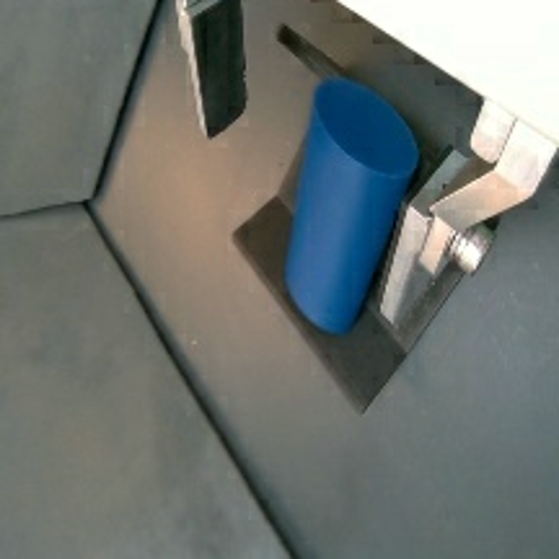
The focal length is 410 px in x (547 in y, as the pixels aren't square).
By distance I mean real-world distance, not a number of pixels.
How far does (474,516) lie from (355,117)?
18.8 centimetres

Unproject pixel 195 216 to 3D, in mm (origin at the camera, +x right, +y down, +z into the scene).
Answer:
(-70, -40, 337)

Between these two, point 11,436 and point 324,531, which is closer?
point 324,531

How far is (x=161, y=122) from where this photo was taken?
35.0 centimetres

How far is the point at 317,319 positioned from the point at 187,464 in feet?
0.52

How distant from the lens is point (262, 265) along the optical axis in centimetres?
26.2

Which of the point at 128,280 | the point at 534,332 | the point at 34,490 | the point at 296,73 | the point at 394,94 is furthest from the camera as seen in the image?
the point at 128,280

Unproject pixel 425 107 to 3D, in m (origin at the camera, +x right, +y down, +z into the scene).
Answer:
(0.086, -0.076, 0.234)

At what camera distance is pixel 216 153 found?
32.1 cm

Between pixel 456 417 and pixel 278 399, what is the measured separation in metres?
0.13

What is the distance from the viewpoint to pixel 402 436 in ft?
0.84

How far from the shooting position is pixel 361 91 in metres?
0.18

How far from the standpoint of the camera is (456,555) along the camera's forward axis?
24.4cm

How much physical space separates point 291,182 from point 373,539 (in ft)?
0.63

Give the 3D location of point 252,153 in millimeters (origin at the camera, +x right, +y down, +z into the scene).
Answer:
(-20, -71, 302)

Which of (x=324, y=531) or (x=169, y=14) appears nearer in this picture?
(x=324, y=531)

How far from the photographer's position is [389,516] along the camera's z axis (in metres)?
0.27

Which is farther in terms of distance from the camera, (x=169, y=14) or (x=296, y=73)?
(x=169, y=14)

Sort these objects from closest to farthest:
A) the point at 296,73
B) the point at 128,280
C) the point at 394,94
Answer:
the point at 394,94, the point at 296,73, the point at 128,280

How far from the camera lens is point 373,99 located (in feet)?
0.60

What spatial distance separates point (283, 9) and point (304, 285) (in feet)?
0.50

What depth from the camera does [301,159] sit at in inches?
10.74

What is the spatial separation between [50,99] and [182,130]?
0.13 metres
